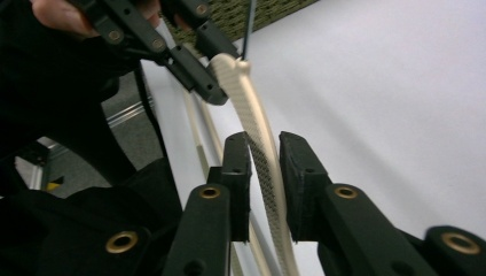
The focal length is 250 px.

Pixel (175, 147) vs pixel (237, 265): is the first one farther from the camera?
Yes.

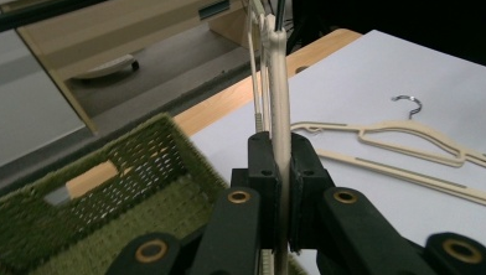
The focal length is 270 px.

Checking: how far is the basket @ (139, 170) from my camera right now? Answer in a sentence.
Its depth is about 15.1 in.

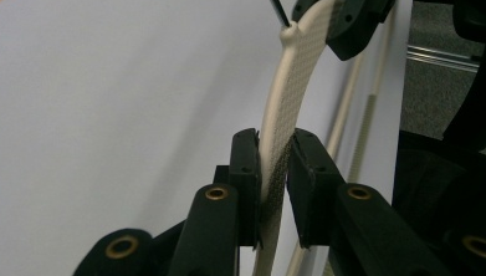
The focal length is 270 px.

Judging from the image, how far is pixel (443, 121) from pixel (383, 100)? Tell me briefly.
About 36.4 in, straight-line.

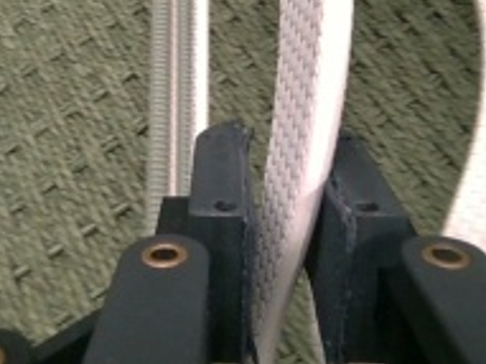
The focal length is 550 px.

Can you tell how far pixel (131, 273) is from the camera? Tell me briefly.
Somewhere near 2.7 in.

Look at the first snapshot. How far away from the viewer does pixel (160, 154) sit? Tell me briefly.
Looks like 43.8 in.

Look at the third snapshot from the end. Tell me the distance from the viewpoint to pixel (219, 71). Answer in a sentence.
I'd estimate 70.6 in.

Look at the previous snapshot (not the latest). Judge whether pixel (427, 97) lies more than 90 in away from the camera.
No.

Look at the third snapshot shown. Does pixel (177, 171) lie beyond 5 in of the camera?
Yes.

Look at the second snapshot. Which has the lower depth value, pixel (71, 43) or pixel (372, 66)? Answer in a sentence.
It looks like pixel (372, 66) is nearer.

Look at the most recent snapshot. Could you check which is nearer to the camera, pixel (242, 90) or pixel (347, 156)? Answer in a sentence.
Pixel (347, 156) is the nearer one.

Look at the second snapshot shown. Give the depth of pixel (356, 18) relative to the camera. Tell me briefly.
51.1 in or so.

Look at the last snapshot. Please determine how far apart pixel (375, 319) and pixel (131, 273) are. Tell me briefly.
Roughly 1.4 in.

